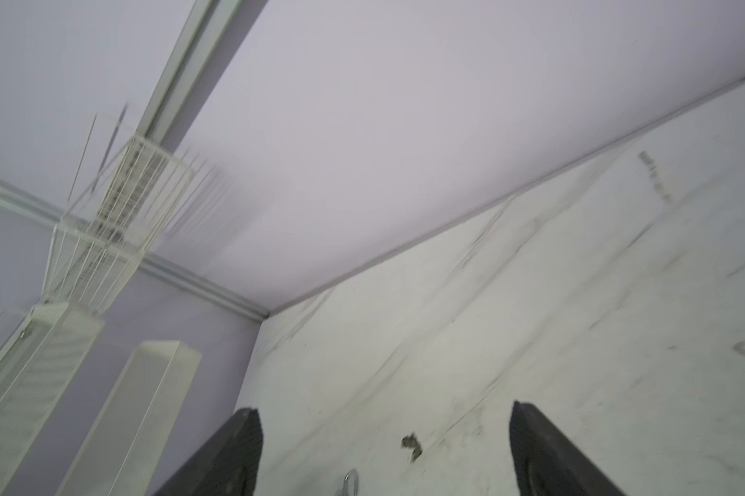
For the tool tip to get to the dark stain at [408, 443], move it 0.034m right, 0.282m down and 0.172m forward.
